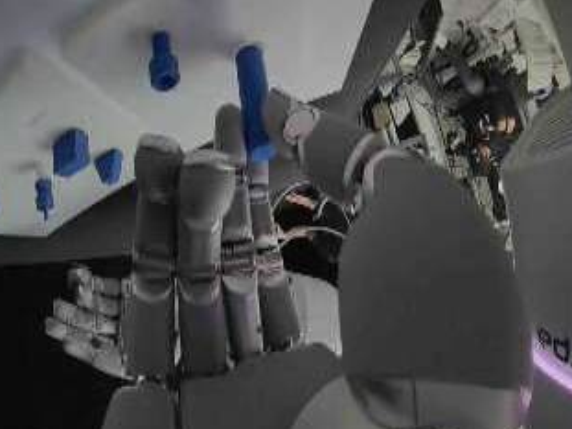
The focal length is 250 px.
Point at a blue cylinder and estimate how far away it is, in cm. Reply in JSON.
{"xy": [164, 65], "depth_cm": 8.7}
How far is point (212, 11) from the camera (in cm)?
9.5
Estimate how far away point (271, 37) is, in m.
0.130
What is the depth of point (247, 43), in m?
0.126
